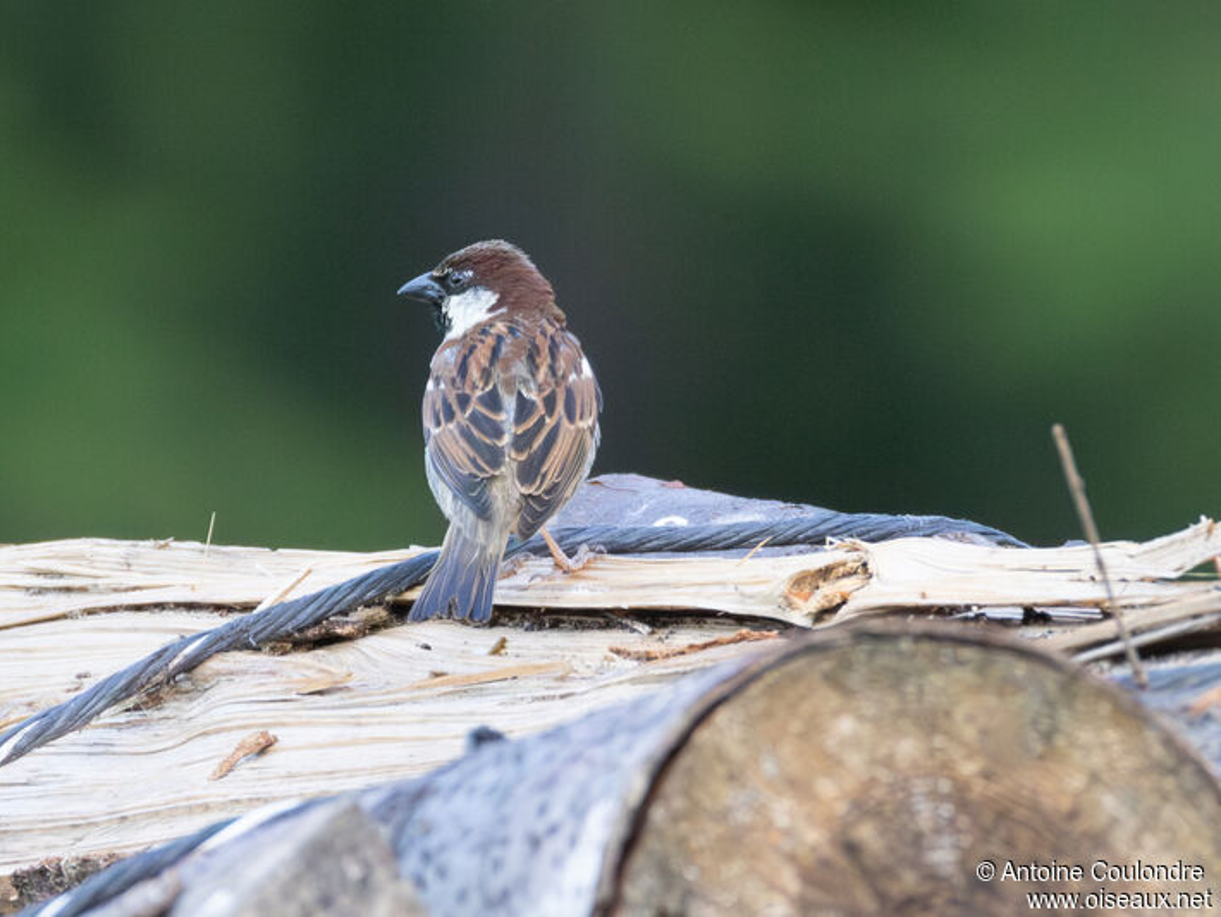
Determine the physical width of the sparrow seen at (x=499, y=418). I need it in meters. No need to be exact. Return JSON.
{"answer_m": 0.06}

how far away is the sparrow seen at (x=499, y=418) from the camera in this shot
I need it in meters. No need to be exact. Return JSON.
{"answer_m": 0.75}

